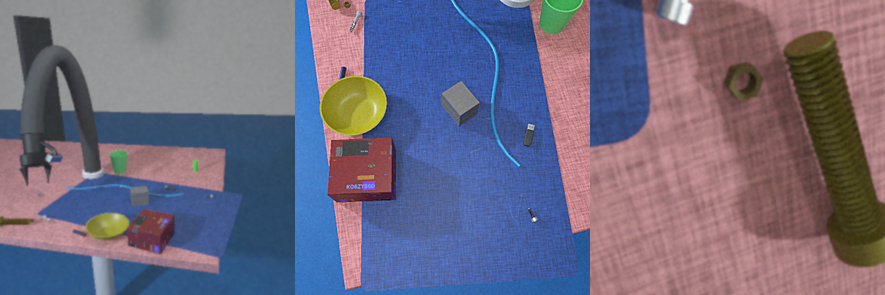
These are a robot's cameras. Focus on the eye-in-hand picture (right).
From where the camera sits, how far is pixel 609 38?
0.173 metres

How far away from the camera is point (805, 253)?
247 mm

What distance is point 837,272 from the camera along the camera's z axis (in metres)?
0.260

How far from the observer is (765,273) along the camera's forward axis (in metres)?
0.242
